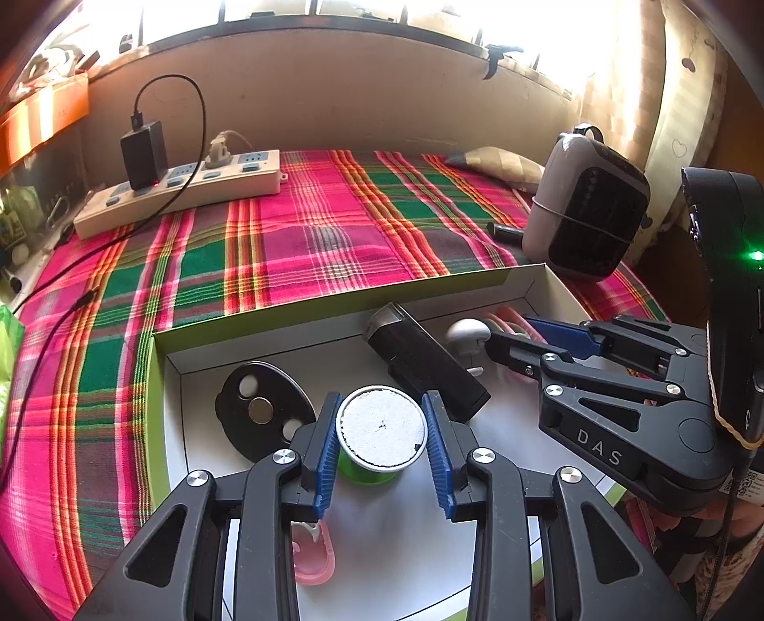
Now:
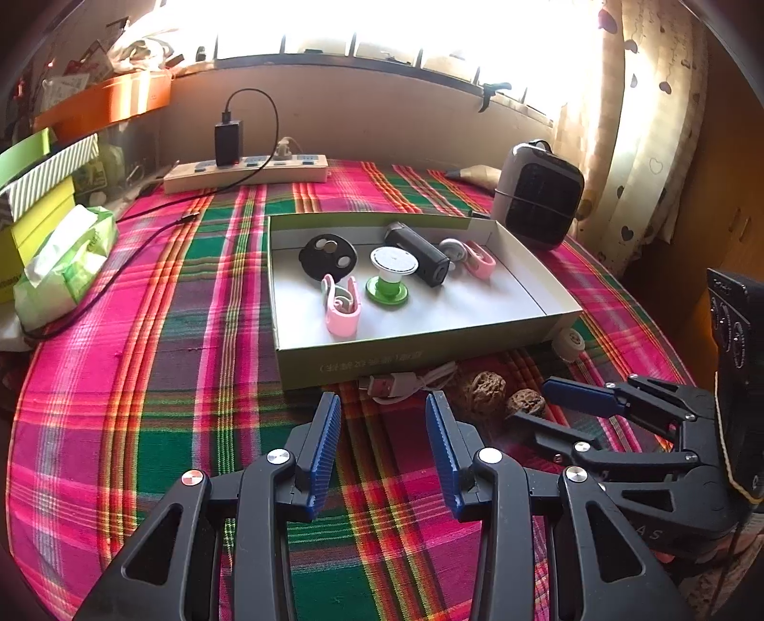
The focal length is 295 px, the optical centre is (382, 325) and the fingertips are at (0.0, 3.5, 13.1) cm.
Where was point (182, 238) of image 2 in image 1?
[78, 340]
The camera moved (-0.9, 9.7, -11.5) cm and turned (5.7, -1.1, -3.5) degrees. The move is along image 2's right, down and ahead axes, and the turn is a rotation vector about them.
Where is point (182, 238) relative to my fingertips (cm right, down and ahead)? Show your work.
Match in image 1: (78, 340)
Lens distortion: too large to triangulate
Depth: about 23.9 cm
Right of the camera: about -20.1 cm
Down from the camera: about -8.8 cm
Offset = (right, down, depth) - fingertips = (-20.1, -8.8, 23.9) - (0.0, 3.5, 13.1) = (-20.1, -12.3, 10.8) cm
Between the fingers? no
